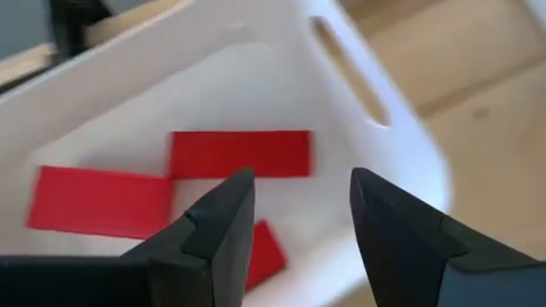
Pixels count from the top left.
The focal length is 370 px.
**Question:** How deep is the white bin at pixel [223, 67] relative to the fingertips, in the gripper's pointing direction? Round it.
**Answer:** 0.12 m

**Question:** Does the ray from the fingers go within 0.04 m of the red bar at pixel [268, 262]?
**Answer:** No

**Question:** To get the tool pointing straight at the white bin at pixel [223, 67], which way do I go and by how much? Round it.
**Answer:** 0.04 m left and 0.01 m up

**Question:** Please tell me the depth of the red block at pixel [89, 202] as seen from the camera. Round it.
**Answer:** 0.17 m

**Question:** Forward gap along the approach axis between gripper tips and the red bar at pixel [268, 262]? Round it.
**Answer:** 0.06 m

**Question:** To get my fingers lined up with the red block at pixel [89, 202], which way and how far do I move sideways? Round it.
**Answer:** 0.10 m left

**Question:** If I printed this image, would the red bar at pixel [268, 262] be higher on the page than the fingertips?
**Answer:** No

